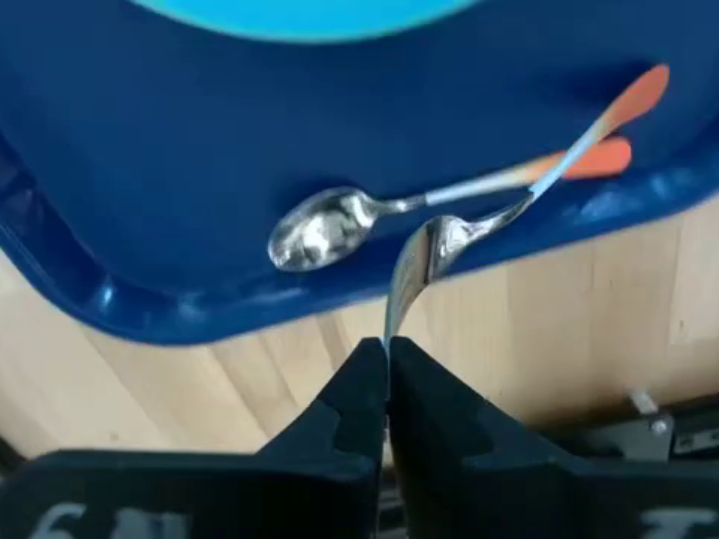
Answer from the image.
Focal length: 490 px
In this image, which is closer: the spot at pixel (716, 316) or the spot at pixel (336, 62)?

the spot at pixel (336, 62)

how far is it the spoon near (349, 229) to the spot at pixel (26, 39)

15.2 cm

the spot at pixel (541, 339) or the spoon near (349, 229) nearer to camera

the spoon near (349, 229)

So how far away from us is the spot at pixel (117, 424) in this picture?

30.3 cm

Looking at this photo, what's the depth of the spot at pixel (26, 39)?

18.4 cm

From where this photo was taken, how far away is the spot at pixel (134, 470)?

3.5 cm

Tell me the distance from the camera to the spot at pixel (499, 324).

28.4 cm

